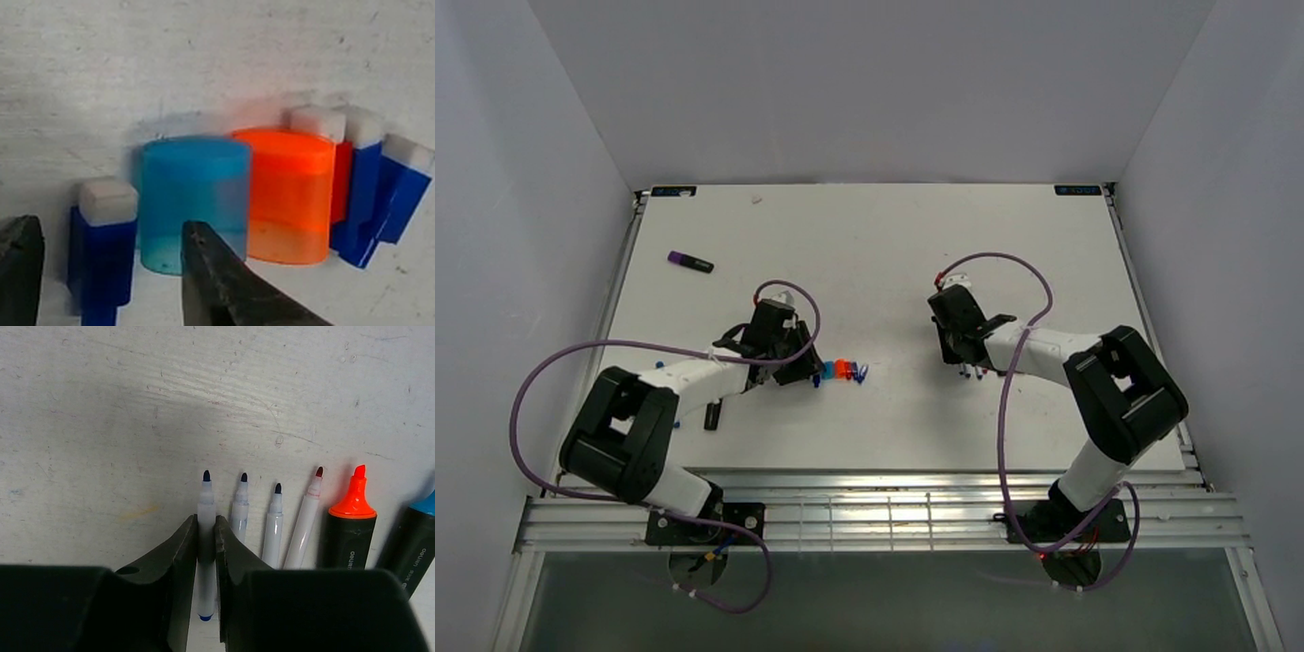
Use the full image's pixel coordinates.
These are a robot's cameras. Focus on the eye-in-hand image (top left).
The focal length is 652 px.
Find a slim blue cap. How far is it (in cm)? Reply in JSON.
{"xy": [104, 263], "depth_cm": 15.0}
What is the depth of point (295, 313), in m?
0.091
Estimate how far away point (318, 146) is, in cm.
15.6
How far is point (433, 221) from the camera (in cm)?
21.5
